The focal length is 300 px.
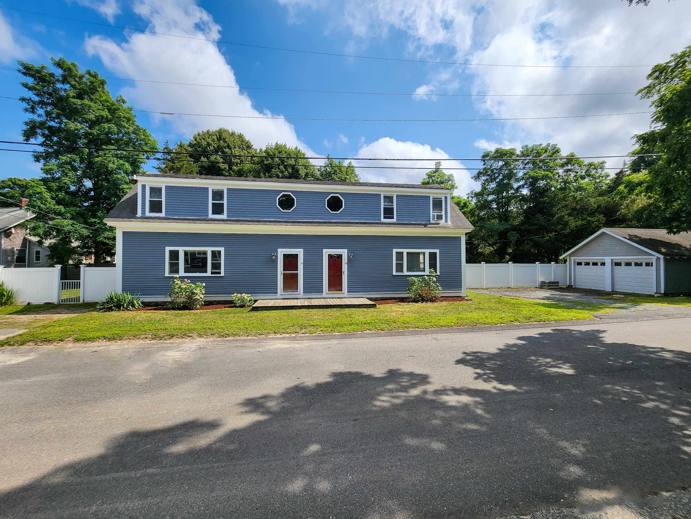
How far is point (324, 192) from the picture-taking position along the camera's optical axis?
15045 mm

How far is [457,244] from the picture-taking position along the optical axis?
1556cm

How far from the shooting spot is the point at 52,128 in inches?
788

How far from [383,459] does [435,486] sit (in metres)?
0.54

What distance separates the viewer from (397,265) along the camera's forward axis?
15147 millimetres

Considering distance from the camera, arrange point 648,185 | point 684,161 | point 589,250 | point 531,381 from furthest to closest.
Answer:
point 589,250
point 648,185
point 684,161
point 531,381

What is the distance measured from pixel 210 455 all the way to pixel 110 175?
23.1m

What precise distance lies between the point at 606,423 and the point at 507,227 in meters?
28.3

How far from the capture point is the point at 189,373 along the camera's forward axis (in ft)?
17.0

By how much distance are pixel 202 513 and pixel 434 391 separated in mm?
3169

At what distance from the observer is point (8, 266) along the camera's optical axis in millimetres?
23805

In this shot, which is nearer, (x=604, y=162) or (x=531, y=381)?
(x=531, y=381)

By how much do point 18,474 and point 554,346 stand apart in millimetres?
8630

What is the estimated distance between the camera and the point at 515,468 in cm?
270

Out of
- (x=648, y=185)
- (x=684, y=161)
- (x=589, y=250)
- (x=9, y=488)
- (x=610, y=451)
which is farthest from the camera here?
(x=589, y=250)

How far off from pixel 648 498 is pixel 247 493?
321cm

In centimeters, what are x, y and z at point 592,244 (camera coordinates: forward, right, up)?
(2150, 1775, 105)

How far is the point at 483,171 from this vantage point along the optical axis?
30478 millimetres

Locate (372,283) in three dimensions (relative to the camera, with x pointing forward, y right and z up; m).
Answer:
(14.83, 1.34, -1.19)

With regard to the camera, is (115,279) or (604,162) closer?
(115,279)

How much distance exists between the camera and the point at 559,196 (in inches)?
1089

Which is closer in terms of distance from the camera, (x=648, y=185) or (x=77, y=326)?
(x=77, y=326)

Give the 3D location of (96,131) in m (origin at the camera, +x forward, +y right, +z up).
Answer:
(19.81, -16.66, 8.57)
